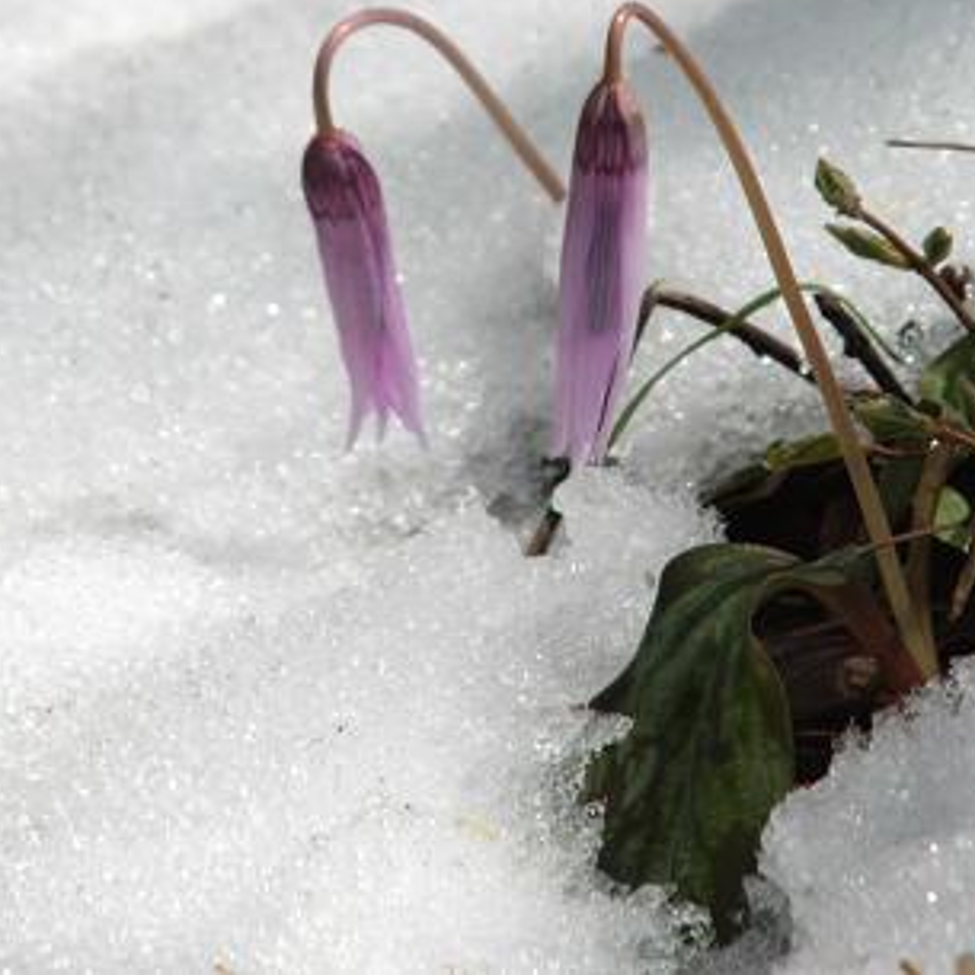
[INFO] direct distance the purple flower bud at [599, 270]–the green leaf at [701, 730]: 5.7 cm
[INFO] depth reading for pixel [592, 653]: 46.4 cm
[INFO] the curved flower stem at [803, 324] or pixel [123, 343] farther away: pixel [123, 343]
[INFO] closest between the green leaf at [701, 730] and pixel [14, 580]: the green leaf at [701, 730]
[INFO] depth of the purple flower bud at [599, 270]: 45.5 cm
